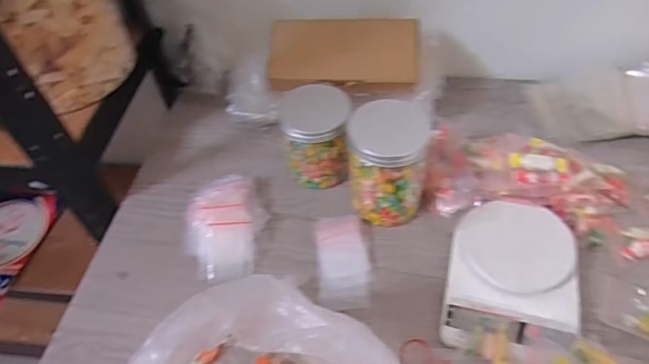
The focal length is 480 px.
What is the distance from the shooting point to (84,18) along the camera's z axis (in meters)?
0.573

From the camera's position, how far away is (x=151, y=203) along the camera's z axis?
2.075 feet

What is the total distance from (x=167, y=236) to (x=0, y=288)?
0.530 m

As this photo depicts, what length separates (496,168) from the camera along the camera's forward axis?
561 millimetres

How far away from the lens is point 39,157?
56.1cm

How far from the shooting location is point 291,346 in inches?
14.84

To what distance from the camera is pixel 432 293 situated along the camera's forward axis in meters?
0.524

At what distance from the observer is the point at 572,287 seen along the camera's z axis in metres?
0.495

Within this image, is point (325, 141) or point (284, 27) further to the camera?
point (284, 27)

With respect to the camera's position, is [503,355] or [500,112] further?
[500,112]

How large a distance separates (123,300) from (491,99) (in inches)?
22.46

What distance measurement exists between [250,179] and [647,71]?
1.837 feet

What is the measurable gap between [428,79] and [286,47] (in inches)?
7.89

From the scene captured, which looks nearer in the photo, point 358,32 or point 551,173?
point 551,173

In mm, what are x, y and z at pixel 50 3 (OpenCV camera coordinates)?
(-304, -198, 531)

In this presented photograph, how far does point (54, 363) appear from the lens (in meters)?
0.511

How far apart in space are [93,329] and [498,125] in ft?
1.889

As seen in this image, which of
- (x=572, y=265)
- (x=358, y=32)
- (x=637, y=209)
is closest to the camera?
(x=572, y=265)

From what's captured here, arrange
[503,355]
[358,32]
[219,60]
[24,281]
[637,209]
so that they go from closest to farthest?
[503,355]
[637,209]
[358,32]
[219,60]
[24,281]

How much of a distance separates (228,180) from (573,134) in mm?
464

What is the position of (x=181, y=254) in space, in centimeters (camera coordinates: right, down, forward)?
(-17.2, 8.7, 57.7)

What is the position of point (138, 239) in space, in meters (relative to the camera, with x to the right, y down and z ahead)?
(-0.234, 0.073, 0.602)

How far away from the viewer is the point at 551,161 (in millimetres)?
538
